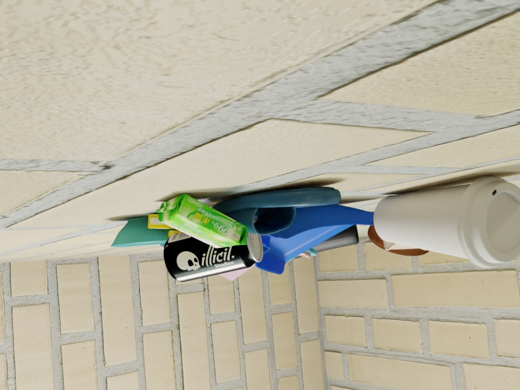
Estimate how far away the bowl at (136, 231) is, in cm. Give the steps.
Edges: (117, 233), (168, 231)
Real span across the view ≈ 9.2 cm
Span in the image = √((168 - 117)² + (233 - 231)²) = 51 px
Focal length ≈ 580 px
Distance = focal length · real span / span in the image = 580 · 9.2 / 51 = 104.6 cm
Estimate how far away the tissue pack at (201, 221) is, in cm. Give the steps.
Edges: (163, 202), (246, 243)
Real span across the view ≈ 12.7 cm
Span in the image = √((246 - 163)² + (243 - 202)²) = 93 px
Distance = focal length · real span / span in the image = 580 · 12.7 / 93 = 79.2 cm
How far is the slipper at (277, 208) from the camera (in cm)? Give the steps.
Edges: (220, 212), (340, 192)
Real span across the view ≈ 17.0 cm
Span in the image = √((340 - 220)² + (212 - 192)²) = 122 px
Distance = focal length · real span / span in the image = 580 · 17.0 / 122 = 80.8 cm
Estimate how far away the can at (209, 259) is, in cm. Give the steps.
Edges: (163, 258), (263, 252)
Real span across the view ≈ 16.1 cm
Span in the image = √((263 - 163)² + (258 - 252)²) = 100 px
Distance = focal length · real span / span in the image = 580 · 16.1 / 100 = 93.4 cm
